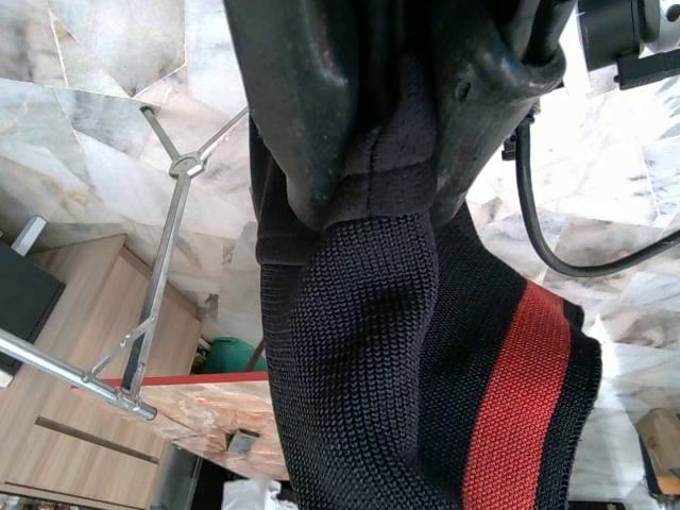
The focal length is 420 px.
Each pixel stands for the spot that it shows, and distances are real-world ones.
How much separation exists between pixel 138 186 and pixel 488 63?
1.458 meters

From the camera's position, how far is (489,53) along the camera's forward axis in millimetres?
62

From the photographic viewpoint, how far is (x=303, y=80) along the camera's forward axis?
0.065 metres

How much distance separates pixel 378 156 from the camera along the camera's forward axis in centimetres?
6.1

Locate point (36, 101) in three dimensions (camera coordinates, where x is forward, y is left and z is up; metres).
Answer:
(1.120, 0.812, 0.441)

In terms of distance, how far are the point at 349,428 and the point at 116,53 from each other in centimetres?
120.7

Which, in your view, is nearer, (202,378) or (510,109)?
(510,109)

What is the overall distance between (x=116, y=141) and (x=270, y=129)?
4.417 ft

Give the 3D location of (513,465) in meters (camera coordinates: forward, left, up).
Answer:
(0.084, -0.035, -0.040)

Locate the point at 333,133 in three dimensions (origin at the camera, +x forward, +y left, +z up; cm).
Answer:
(6.3, 0.1, 2.0)

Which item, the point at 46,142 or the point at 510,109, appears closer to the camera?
the point at 510,109

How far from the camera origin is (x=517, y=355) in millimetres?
97

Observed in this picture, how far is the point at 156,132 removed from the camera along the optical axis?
102.3 centimetres

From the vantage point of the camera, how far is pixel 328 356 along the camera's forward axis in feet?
0.226

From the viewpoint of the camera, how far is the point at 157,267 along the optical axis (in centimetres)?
79.6

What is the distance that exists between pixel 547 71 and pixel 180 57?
3.696ft

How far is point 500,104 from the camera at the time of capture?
2.48 inches

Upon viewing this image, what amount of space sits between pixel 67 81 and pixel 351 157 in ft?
4.287

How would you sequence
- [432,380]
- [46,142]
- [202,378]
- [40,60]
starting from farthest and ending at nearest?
1. [46,142]
2. [40,60]
3. [202,378]
4. [432,380]

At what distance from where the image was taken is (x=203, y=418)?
997 millimetres

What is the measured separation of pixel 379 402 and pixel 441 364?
0.031m

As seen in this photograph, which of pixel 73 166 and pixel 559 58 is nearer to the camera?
pixel 559 58

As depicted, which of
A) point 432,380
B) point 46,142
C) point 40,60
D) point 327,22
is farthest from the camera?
point 46,142
